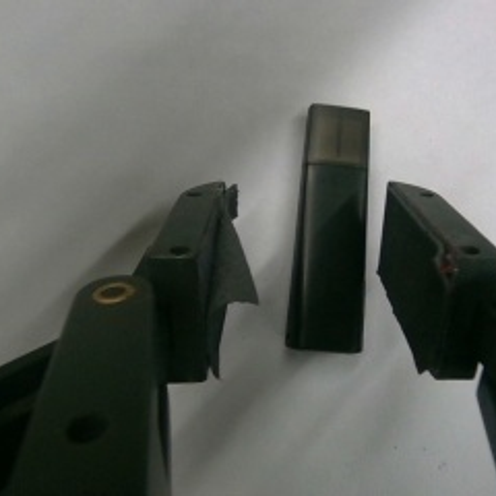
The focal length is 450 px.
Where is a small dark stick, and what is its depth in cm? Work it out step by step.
Pixel: (327, 238)
Opposite edges: (324, 349), (333, 106)
Size in pixels = √((333 - 324)² + (349 - 106)²) = 243 px
True size ≈ 6.1 cm
Depth = focal length × true size / size in pixels = 450 × 6.1 / 243 = 11.3 cm
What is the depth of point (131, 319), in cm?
6.6
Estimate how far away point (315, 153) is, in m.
0.112
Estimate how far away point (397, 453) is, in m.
0.115
